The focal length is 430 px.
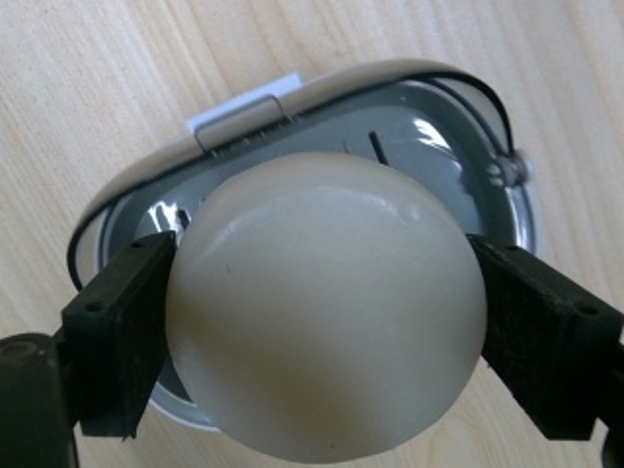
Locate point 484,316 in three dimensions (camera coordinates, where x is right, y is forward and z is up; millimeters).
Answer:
(34, 86, -16)

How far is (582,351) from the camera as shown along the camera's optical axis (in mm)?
70

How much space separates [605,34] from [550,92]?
26 mm

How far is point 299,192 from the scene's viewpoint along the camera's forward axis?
74mm

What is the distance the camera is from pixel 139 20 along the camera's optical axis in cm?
14.5

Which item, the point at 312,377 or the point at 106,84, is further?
the point at 106,84

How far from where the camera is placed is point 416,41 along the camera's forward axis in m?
0.15

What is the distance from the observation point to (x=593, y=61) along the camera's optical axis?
0.526ft

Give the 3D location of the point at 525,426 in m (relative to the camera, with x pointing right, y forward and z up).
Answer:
(0.099, 0.204, -0.090)

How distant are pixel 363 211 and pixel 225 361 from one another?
0.127ft

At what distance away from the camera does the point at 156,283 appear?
0.08m

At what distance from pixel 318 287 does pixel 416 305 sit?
0.060ft

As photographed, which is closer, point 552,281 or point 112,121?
point 552,281

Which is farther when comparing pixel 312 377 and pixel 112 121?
pixel 112 121

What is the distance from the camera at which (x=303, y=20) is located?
0.489 feet

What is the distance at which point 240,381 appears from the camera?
3.20 inches

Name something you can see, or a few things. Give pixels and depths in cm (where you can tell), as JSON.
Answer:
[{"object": "egg", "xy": [324, 309], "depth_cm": 7.7}, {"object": "grey slicer", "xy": [494, 176]}]

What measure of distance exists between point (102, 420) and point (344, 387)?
1.70 inches
